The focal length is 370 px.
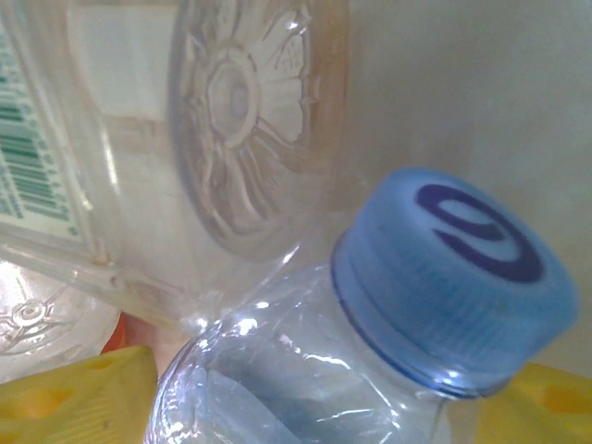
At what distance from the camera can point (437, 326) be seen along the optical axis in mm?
68

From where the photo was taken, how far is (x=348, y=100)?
0.080 m

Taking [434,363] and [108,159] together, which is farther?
[108,159]

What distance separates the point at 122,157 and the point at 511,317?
119 millimetres

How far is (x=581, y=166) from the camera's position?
0.219ft

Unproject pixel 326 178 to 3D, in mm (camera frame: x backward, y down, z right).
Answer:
(-91, -12, 8)

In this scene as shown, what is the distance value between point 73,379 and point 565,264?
4.08 inches

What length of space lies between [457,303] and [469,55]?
0.150 ft

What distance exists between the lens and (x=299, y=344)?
0.320 feet

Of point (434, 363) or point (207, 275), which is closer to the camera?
point (434, 363)

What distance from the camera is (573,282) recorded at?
76mm

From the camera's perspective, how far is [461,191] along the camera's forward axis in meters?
0.076

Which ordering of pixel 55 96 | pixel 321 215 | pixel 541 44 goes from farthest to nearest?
pixel 55 96 → pixel 321 215 → pixel 541 44

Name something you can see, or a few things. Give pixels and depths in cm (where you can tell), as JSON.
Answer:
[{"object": "blue cap", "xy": [453, 277], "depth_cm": 6.6}, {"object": "clear bottle", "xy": [278, 370]}]

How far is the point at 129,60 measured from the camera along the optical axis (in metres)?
0.102

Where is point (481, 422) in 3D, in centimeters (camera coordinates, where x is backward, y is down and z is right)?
(-7.2, 3.9, 3.7)

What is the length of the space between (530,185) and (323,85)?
48 millimetres

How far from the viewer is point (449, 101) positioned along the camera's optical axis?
0.235 feet
